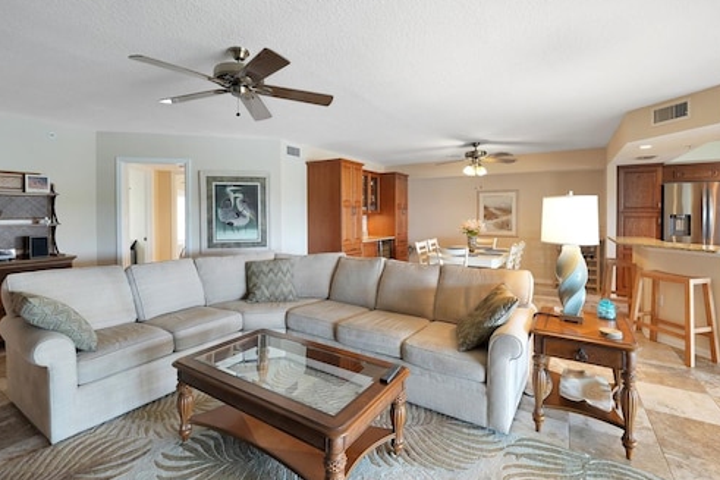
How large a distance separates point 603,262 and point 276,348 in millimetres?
5755

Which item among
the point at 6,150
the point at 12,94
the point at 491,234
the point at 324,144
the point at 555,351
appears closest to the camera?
the point at 555,351

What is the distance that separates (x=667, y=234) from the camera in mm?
5212

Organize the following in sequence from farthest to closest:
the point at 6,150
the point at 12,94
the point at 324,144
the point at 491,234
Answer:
1. the point at 491,234
2. the point at 324,144
3. the point at 6,150
4. the point at 12,94

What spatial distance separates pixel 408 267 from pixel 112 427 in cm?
239

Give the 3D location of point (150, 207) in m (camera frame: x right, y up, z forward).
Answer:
(-4.03, 0.65, 6.69)

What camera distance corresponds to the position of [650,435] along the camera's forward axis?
83.5 inches

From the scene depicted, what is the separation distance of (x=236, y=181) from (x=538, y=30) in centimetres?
401

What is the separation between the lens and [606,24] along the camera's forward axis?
191 cm

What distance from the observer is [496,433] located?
7.06 ft

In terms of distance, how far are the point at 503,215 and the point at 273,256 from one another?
4723mm

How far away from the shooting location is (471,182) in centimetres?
706

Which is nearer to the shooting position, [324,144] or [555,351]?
[555,351]

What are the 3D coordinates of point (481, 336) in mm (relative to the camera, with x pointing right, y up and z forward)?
(770, -600, 2227)

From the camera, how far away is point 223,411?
2.12 meters

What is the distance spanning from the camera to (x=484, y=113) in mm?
3687

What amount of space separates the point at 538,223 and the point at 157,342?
6.20 meters

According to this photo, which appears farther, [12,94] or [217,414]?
[12,94]

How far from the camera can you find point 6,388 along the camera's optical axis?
2.73m

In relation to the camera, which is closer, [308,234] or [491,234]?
[308,234]

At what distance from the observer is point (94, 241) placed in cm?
448

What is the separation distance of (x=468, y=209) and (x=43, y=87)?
6520 millimetres

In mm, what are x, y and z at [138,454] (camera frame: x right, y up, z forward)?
(-1222, -1173, 2005)
